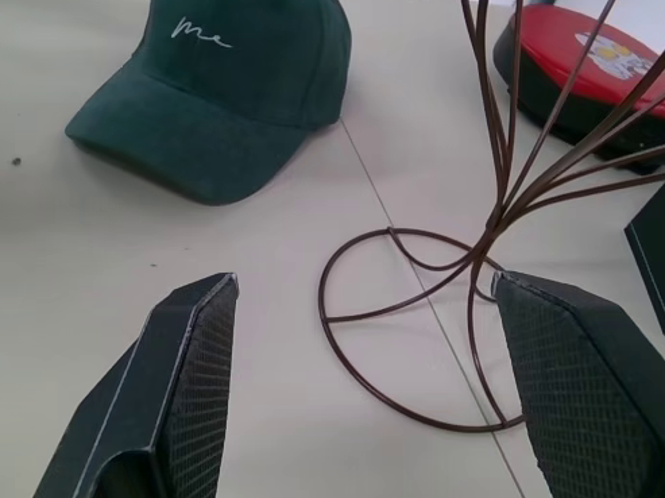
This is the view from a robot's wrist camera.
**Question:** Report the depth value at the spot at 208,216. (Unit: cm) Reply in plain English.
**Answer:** The distance from the camera to the spot at 208,216 is 35.7 cm.

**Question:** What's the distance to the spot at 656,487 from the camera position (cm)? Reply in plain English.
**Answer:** The range from the camera to the spot at 656,487 is 6.0 cm.

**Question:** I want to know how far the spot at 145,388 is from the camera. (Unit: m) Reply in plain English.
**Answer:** In camera coordinates, the spot at 145,388 has a depth of 0.063 m.

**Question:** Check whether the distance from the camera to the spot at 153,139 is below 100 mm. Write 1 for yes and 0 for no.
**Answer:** 0

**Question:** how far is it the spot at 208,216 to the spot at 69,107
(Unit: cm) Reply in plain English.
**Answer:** Between the spot at 208,216 and the spot at 69,107, the distance is 15.4 cm.

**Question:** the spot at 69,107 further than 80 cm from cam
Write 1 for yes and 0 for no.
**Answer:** 0

